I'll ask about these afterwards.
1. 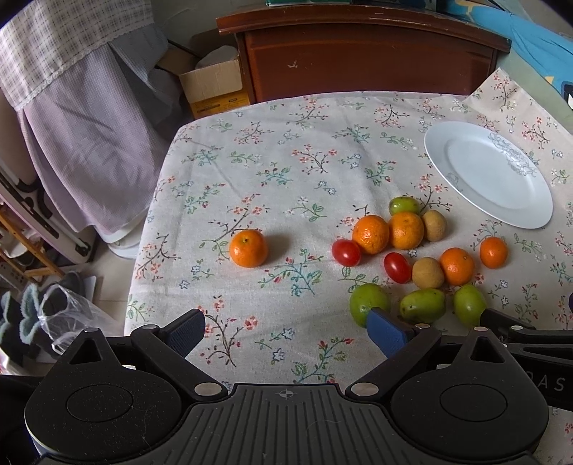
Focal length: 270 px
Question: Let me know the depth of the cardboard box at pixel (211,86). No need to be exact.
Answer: The camera is 45 centimeters from the cardboard box at pixel (211,86).

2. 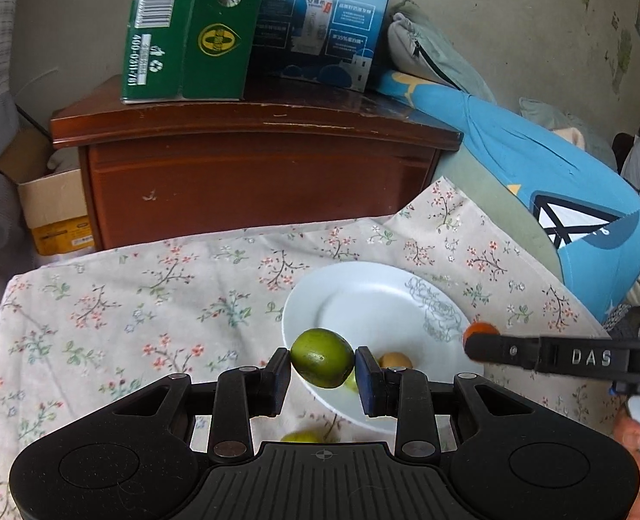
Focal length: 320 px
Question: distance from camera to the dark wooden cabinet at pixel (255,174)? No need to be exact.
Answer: The depth is 34 centimeters.

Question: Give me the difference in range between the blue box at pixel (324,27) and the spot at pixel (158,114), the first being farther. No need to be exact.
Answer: My estimate is 21 centimeters.

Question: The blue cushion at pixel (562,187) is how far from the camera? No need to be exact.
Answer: It's about 29 centimeters away.

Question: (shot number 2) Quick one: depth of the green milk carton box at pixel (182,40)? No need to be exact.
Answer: Looks like 21 centimeters.

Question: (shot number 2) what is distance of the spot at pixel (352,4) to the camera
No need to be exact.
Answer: Maybe 41 centimeters.

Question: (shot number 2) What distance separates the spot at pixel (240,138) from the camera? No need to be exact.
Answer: About 30 centimeters.

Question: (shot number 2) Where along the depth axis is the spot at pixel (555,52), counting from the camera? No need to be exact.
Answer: Approximately 81 centimeters.

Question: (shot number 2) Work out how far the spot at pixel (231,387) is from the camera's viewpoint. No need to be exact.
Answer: Estimated at 9 centimeters.

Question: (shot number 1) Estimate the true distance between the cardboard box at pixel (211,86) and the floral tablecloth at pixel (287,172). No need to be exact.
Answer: I get 32 centimeters.

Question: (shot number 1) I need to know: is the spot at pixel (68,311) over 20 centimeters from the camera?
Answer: Yep.

